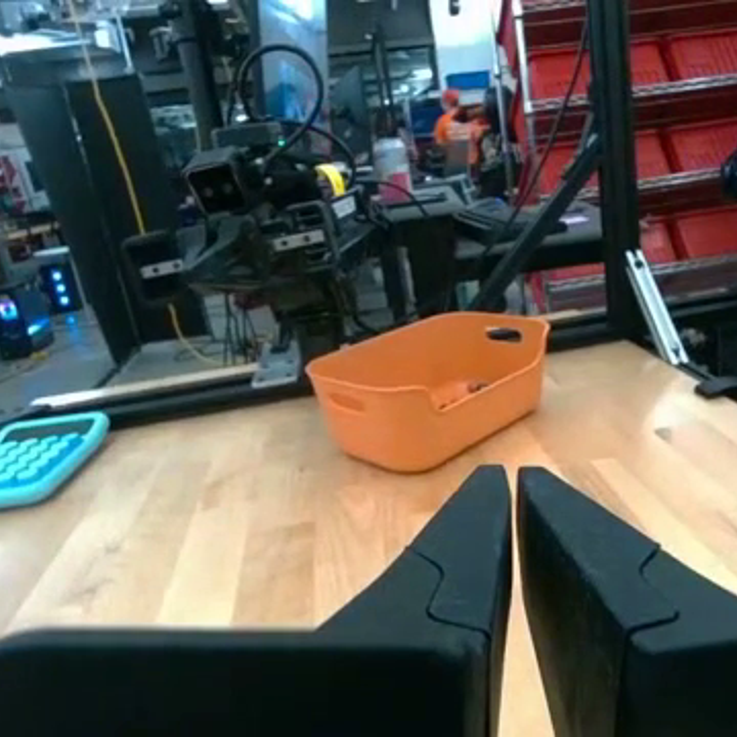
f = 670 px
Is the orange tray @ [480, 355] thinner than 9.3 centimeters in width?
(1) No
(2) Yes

1

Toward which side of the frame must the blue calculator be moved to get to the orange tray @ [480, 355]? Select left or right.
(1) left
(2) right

2

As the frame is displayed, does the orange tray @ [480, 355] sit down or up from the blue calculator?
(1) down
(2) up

2

